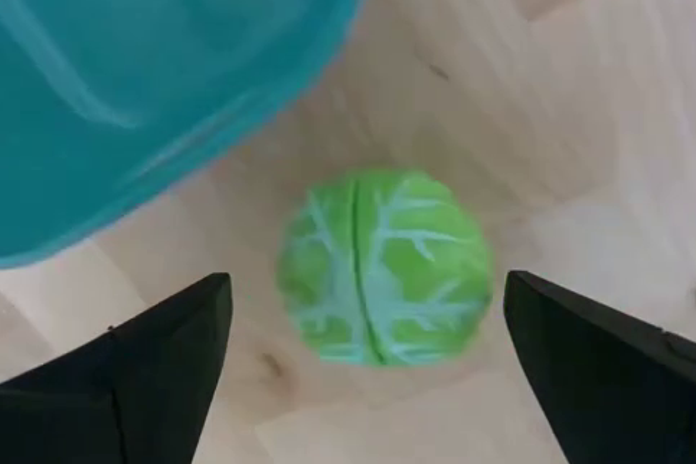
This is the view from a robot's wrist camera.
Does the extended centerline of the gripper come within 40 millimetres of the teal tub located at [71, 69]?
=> No.
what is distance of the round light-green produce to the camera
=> 104 millimetres.
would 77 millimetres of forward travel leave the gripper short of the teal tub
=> No.
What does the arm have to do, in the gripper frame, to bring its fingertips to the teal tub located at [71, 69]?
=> Left 77 millimetres / up 48 millimetres / forward 32 millimetres.
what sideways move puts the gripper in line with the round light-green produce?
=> Right 4 millimetres.
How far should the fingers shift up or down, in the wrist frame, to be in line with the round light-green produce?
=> Up 9 millimetres.
